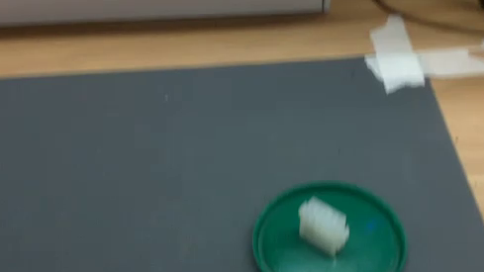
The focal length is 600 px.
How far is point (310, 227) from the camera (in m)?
0.34
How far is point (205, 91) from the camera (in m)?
0.45
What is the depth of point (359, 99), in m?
0.44
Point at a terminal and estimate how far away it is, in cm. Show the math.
Location: (324, 225)
Edges: (298, 211), (346, 240)
Span in pixels = √((346 - 298)² + (240 - 211)²) = 56 px
Real span ≈ 3.2 cm
Depth = focal length × real span / span in pixels = 600 × 3.2 / 56 = 34.3 cm
